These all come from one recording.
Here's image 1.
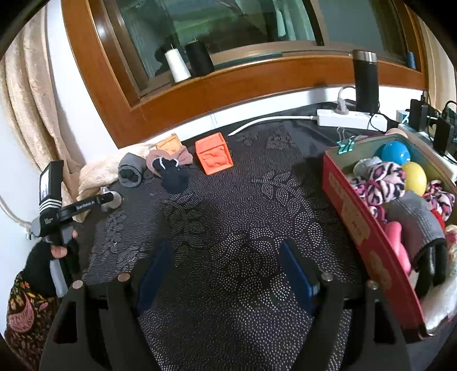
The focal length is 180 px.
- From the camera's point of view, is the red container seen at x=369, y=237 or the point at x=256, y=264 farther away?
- The point at x=256, y=264
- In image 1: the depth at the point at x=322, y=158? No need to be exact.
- 0.26 m
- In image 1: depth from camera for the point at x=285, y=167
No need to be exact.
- 0.27 m
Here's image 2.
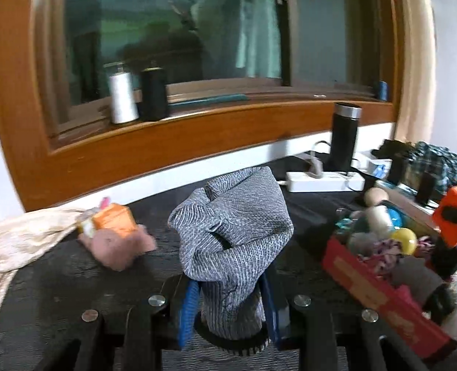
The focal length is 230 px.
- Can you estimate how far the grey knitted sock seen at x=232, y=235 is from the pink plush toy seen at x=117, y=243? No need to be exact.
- 0.24 m
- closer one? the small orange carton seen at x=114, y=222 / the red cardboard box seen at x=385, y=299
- The red cardboard box
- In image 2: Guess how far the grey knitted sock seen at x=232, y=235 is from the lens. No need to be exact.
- 0.11 m
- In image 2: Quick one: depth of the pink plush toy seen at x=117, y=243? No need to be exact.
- 0.28 m
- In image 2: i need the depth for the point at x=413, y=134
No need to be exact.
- 0.95 m
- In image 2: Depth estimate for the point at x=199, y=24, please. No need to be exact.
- 0.64 m
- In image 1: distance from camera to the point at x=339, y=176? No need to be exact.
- 0.16 m
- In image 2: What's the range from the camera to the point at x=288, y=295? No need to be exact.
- 0.08 m
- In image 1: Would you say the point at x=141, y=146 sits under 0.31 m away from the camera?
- No
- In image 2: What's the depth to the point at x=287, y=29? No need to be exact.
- 0.60 m
